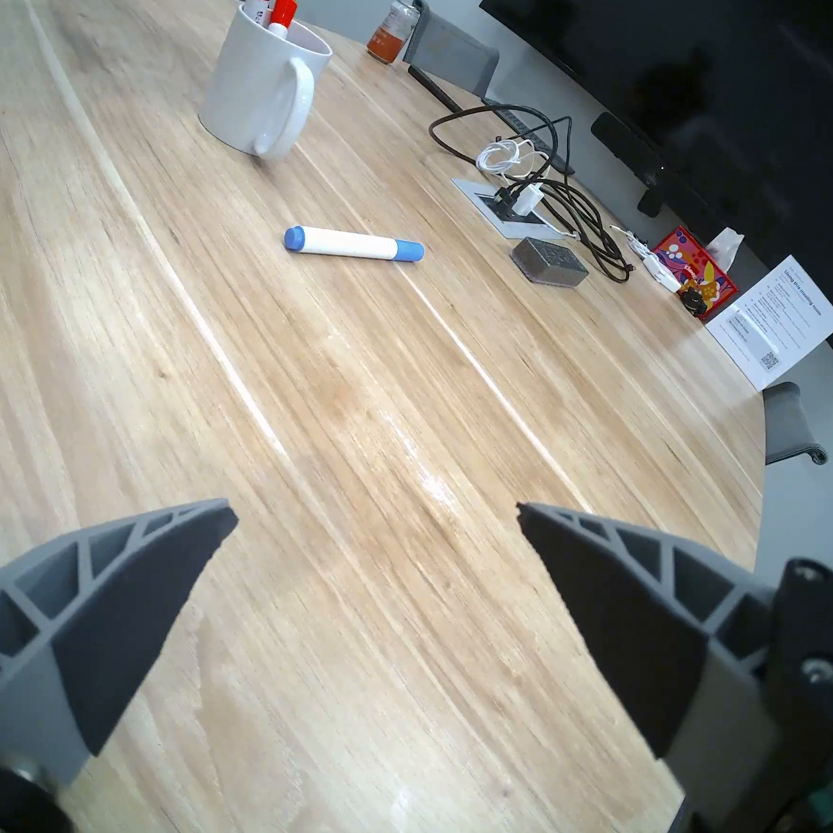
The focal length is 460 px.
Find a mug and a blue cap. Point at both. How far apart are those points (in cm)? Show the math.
Mug: pixel (259, 97), depth: about 33.8 cm
Blue cap: pixel (407, 248), depth: about 39.1 cm
Difference across the image: about 15.8 cm
Depth difference = 39.1 - 33.8 = 5.3 cm
Distance = sqrt(difference across the image^2 + depth difference^2) = sqrt(15.8^2 + 5.3^2) = 16.7 cm
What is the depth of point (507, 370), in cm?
39.0
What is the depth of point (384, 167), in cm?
51.8
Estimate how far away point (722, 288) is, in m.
1.07
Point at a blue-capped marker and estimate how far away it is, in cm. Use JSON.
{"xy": [301, 238], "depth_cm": 31.8}
